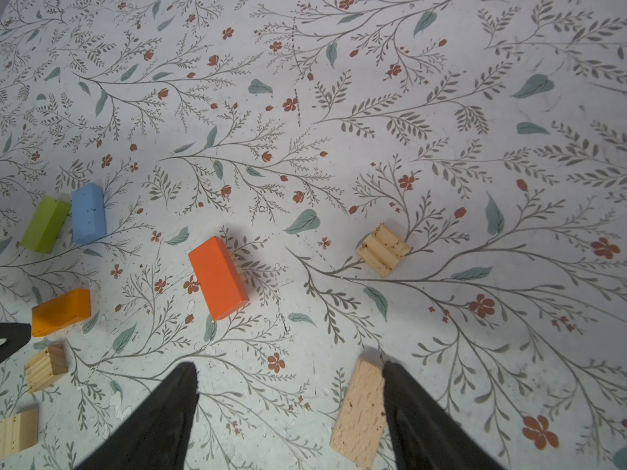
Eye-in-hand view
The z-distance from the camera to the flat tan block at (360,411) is 0.190 m.
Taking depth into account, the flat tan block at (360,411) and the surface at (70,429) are 0.270 m apart.
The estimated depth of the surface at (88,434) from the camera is 0.228 m.
